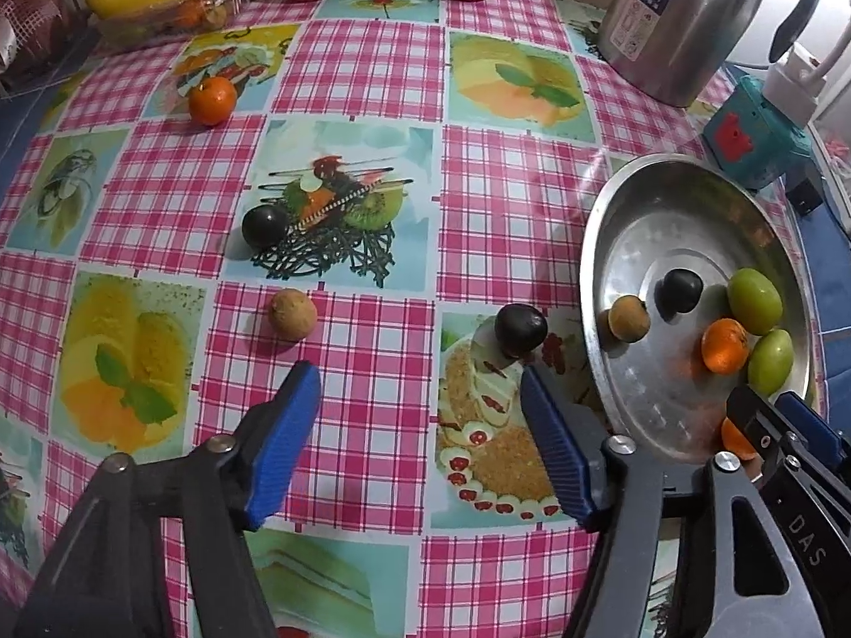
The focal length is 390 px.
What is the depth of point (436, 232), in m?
0.220
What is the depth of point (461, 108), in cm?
25.7
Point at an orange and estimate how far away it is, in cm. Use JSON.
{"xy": [725, 340], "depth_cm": 18.0}
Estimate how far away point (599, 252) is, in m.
0.202
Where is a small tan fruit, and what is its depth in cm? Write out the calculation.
Location: (292, 311)
Edges: (275, 293), (308, 334)
Apparent size = sqrt((308 - 275)^2 + (334 - 293)^2) = 53 px
Actual size: about 2.5 cm
Depth = focal length * actual size / apparent size = 390 * 2.5 / 53 = 18.4 cm
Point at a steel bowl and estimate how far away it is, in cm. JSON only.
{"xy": [666, 212], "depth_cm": 23.7}
